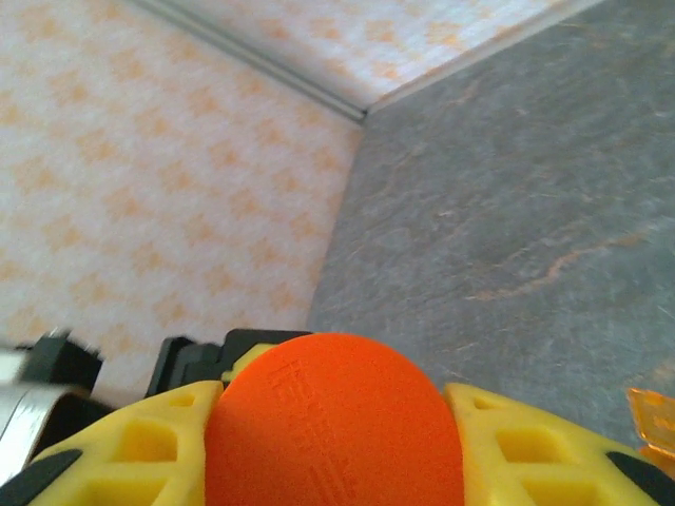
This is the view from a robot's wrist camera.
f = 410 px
Along the viewing direction, how far away is the point at (657, 405), in millimeters? Digits only. -> 232
How far back from the lens is the containers @ (654, 422), in millimeters? Digits only. -> 238
Compare the depth of the orange-red cap @ (332, 422) and the point at (569, 405). Which is farther? -> point at (569, 405)
Which of the point at (274, 456) and the point at (439, 143) is at the greater distance from the camera? -> point at (439, 143)
Distance of the containers @ (654, 422) relative to the point at (175, 130), in millimeters? Digits only. -> 722
The point at (536, 339) and the point at (175, 130): which one is nearer to the camera? -> point at (536, 339)
Range to the point at (17, 342), in millimeters? Digits only. -> 599
